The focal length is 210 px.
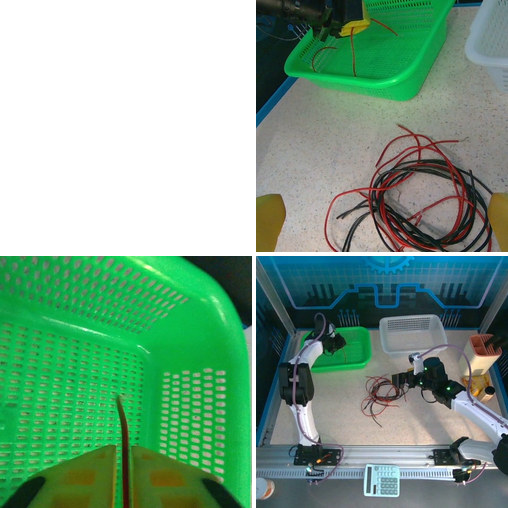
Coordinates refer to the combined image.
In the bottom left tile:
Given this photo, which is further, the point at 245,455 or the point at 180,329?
the point at 180,329

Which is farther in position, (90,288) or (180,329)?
(180,329)

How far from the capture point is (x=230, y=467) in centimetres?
17.6

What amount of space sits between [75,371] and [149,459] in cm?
13.5

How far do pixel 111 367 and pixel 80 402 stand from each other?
48 mm

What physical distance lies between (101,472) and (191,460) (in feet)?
0.514

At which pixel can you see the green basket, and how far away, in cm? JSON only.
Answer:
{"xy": [215, 313], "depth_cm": 17.7}

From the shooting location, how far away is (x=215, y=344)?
0.190 m

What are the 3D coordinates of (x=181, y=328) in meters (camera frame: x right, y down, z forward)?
(0.053, -0.052, 0.198)

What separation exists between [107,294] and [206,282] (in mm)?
79

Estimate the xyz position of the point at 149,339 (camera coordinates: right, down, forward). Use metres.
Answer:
(0.025, -0.046, 0.222)

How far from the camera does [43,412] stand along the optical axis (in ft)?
0.575

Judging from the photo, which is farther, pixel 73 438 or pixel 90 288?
pixel 73 438

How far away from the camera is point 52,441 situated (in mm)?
177

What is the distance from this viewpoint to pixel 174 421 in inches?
8.53

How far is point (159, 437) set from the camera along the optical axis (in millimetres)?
226

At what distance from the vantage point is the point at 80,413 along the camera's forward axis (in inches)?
7.59

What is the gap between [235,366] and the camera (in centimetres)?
18.4
